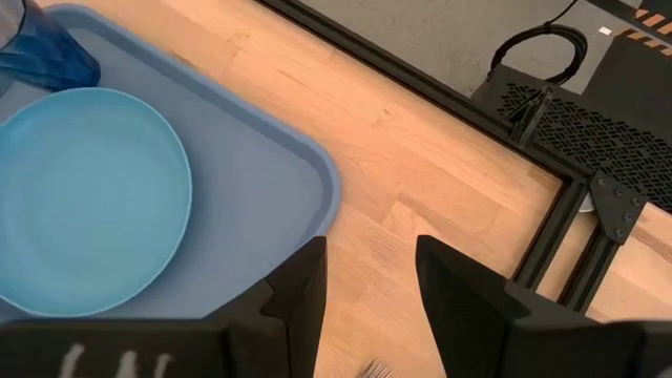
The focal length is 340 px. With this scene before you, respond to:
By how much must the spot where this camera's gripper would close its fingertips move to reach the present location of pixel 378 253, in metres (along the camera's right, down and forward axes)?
(0.035, 0.052, 0.277)

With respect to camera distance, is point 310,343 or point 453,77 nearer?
point 310,343

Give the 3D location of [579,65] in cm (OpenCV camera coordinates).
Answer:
(79.6, -41.5, 110.8)

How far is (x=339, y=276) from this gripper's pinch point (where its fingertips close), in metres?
0.285

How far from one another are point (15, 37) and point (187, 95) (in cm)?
15.5

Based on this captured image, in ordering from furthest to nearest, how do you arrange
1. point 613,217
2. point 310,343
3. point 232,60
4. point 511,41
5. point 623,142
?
point 511,41 > point 623,142 > point 232,60 > point 613,217 > point 310,343

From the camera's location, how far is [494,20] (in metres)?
1.349

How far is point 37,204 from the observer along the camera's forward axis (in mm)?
388

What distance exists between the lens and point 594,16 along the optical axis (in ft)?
4.399

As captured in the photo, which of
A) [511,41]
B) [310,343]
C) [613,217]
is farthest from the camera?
[511,41]

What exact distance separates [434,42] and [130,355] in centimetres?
149.3

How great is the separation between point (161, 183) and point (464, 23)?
1.367 metres

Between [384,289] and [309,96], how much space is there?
0.808ft

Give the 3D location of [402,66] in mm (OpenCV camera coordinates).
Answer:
(77, -149, 403)

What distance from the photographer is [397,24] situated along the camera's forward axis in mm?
1355

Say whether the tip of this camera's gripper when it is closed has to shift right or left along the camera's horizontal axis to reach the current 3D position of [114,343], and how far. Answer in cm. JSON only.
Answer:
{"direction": "left", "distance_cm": 3.4}

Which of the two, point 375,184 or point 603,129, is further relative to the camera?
point 603,129

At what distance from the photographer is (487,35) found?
1339mm

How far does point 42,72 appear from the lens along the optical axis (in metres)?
0.350

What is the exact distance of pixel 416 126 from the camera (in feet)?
1.338

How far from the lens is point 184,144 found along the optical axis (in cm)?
40.7

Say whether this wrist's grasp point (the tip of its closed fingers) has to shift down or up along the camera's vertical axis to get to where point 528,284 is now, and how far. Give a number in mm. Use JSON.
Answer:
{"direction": "down", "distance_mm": 81}

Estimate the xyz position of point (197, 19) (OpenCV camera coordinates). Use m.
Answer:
(-0.181, -0.222, 0.435)

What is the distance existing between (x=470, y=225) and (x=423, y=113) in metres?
0.143

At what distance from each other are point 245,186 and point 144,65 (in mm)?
203

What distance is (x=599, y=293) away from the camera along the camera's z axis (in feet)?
1.182
